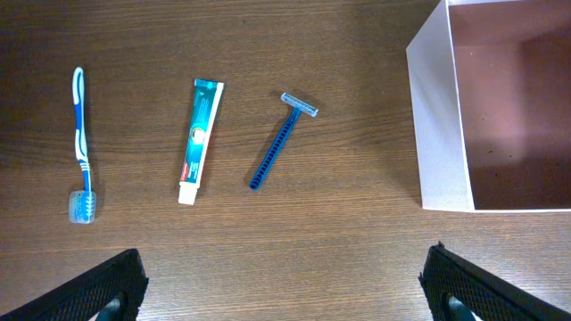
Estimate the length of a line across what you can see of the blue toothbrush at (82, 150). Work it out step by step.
Real size ≈ 18.4 cm
Edges: (82, 69), (82, 223)
Size in the image = 223 - 69 = 154 px
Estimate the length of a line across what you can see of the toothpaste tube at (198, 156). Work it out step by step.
Real size ≈ 14.5 cm
Edges: (191, 205), (209, 81)
Size in the image = sqrt((209 - 191)^2 + (205 - 81)^2) = 125 px
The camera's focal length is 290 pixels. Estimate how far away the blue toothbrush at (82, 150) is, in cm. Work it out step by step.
Distance from the camera = focal length * real size / size in the image = 290 * 18.4 / 154 = 34.6 cm
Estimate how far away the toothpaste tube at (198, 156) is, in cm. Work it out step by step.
Distance from the camera = focal length * real size / size in the image = 290 * 14.5 / 125 = 33.6 cm
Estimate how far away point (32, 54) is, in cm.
36.6
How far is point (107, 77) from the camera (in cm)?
35.7
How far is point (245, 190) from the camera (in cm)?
32.8
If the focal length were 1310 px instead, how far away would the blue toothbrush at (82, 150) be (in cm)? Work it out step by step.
Distance from the camera = focal length * real size / size in the image = 1310 * 18.4 / 154 = 156.5 cm
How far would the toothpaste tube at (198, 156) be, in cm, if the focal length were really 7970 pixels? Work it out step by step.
Distance from the camera = focal length * real size / size in the image = 7970 * 14.5 / 125 = 924.5 cm
